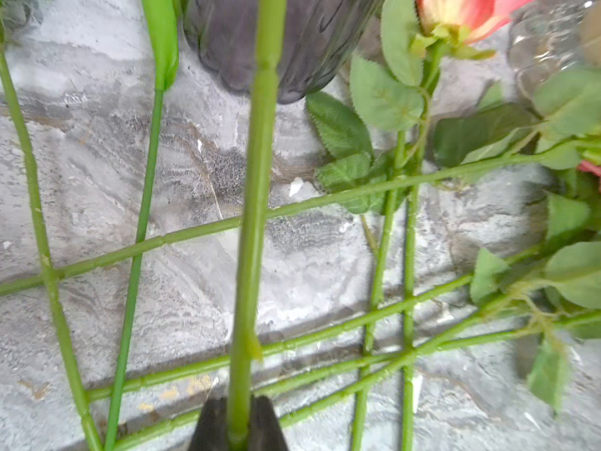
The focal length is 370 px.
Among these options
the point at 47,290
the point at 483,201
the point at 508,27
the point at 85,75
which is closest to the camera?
the point at 47,290

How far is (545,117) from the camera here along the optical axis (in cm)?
27.1

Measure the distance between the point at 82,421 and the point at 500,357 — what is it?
0.791ft

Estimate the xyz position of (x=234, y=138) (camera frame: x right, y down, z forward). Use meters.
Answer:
(-0.040, -0.048, 0.214)

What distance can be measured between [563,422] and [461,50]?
226 mm

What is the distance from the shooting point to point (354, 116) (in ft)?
0.80

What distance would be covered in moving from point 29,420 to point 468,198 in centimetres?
27.8

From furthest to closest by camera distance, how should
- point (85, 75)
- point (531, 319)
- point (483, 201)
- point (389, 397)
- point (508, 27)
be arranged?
point (508, 27)
point (483, 201)
point (531, 319)
point (389, 397)
point (85, 75)

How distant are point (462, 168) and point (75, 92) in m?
0.23

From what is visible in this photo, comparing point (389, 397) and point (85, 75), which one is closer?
point (85, 75)

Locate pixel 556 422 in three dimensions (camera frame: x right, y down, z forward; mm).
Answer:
(154, 112, 271)

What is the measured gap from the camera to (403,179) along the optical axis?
0.753ft

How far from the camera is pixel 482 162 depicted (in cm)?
24.7

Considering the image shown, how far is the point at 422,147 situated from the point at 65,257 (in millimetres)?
218

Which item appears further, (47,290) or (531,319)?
(531,319)

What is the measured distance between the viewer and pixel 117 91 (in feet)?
0.63

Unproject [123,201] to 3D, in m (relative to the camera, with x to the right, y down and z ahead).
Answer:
(-0.095, -0.012, 0.186)

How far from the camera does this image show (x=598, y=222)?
275 mm

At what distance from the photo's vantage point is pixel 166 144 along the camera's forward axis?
0.20 meters

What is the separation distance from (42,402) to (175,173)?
0.12 meters

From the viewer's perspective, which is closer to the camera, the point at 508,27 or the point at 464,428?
the point at 464,428

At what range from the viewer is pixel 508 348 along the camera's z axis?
0.27 metres

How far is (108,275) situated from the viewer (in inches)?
7.10
